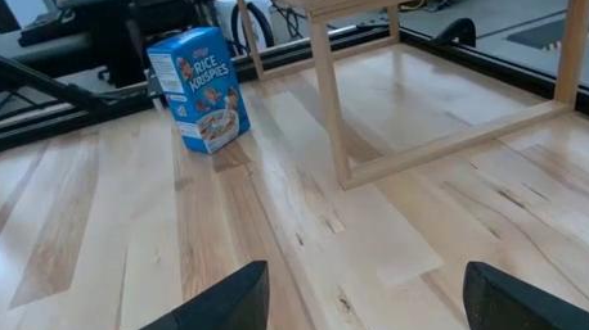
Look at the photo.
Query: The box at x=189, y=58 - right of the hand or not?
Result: no
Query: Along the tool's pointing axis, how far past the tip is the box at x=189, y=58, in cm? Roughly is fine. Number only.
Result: 37
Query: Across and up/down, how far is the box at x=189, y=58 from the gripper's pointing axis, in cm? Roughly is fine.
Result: 16 left, then 5 up
